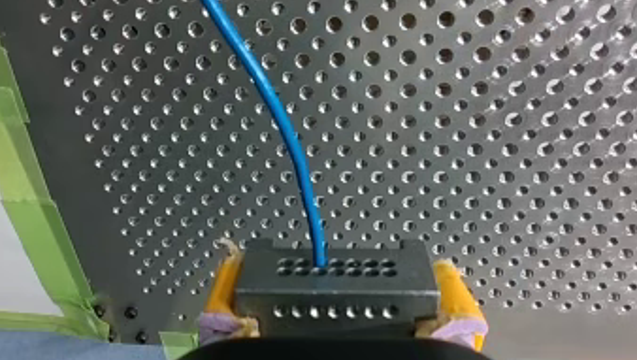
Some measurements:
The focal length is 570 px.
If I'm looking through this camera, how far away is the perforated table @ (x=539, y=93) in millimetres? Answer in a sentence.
The perforated table @ (x=539, y=93) appears at a camera distance of 319 millimetres.
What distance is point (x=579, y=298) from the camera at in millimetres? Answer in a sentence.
From the lens, point (x=579, y=298) is about 399 millimetres away.
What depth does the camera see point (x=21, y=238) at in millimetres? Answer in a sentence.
Point (x=21, y=238) has a depth from the camera of 448 millimetres.
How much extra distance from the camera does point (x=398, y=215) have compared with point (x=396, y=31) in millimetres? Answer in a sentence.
The range offset of point (x=398, y=215) beyond point (x=396, y=31) is 72 millimetres.
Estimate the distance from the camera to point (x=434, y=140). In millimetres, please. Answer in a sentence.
The image puts point (x=434, y=140) at a depth of 345 millimetres.
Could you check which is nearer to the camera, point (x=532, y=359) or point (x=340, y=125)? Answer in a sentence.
Point (x=532, y=359) and point (x=340, y=125) differ in depth, and the closer of them is point (x=340, y=125).
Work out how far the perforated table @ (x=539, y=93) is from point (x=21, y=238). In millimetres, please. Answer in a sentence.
The Euclidean distance from the perforated table @ (x=539, y=93) to point (x=21, y=238) measures 390 millimetres.
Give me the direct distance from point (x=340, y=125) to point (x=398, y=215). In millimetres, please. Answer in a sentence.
From point (x=340, y=125) to point (x=398, y=215) it is 78 millimetres.
